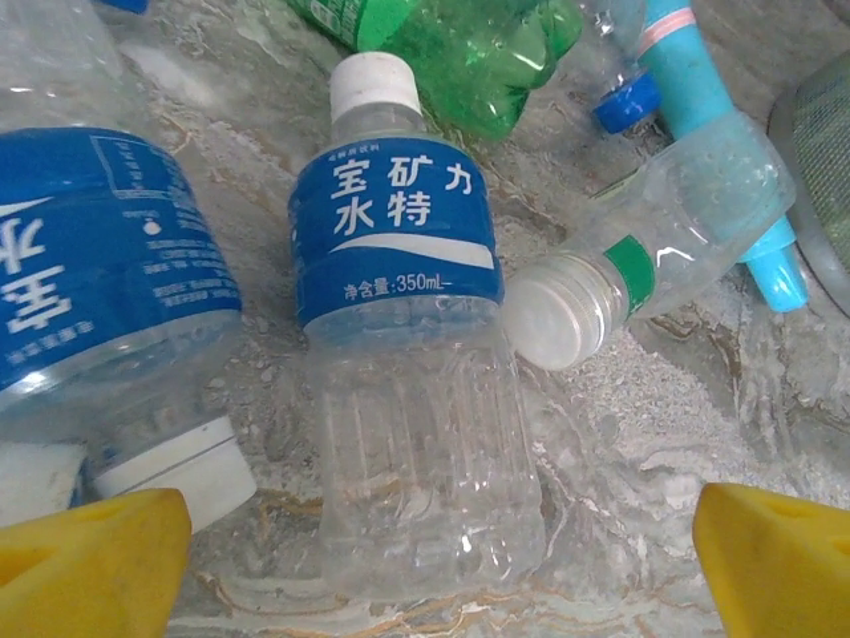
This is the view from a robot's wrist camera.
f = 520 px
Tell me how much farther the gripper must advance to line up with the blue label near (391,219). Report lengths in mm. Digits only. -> 64
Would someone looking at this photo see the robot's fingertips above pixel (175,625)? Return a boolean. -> True
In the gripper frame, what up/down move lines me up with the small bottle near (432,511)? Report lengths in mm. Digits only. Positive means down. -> 23
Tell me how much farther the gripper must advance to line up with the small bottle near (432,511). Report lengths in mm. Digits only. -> 23
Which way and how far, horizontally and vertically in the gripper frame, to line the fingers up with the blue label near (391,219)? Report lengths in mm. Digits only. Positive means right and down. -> -12, -37
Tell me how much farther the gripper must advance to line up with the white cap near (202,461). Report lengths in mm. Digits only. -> 21
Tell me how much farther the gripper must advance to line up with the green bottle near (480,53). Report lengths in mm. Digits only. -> 139
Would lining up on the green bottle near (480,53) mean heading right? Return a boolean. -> True
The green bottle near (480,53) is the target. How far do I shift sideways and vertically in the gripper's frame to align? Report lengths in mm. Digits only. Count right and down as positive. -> 14, -78
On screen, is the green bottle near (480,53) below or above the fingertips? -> Above
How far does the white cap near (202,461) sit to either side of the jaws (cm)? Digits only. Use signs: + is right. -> -5.2
